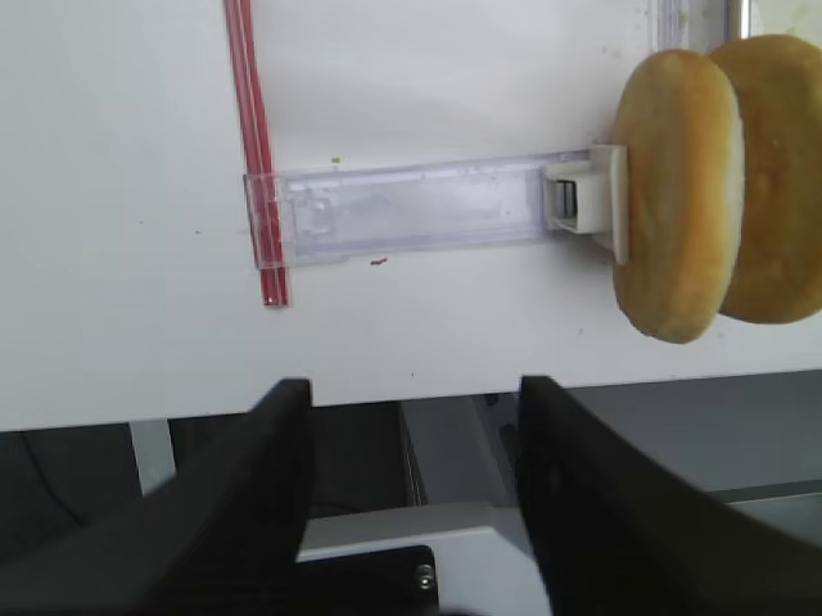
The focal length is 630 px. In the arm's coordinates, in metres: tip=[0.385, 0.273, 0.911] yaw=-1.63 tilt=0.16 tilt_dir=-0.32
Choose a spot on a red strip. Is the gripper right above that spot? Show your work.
Red strip: pixel (261, 146)
Spot straight below the gripper: (397, 267)
Gap right in the image ≈ -0.055 m
Gap up in the image ≈ 0.051 m
Image right, in the arm's axes = (cos(yaw), sin(yaw)) = (cos(-1.63), sin(-1.63)) = (-0.059, -0.998)
Image up, in the arm's axes = (-sin(yaw), cos(yaw)) = (0.998, -0.059)
Move = gap right * image right + gap up * image up = -0.055 * (-0.059, -0.998) + 0.051 * (0.998, -0.059) = (0.054, 0.052) m
Goal = tip + move = (0.385, 0.273) + (0.054, 0.052) = (0.439, 0.325) m
Distance to move = sqrt(0.054^2 + 0.052^2) = 0.075 m
Lined up (within 0.02 m)? 0.075 >= 0.02, so no
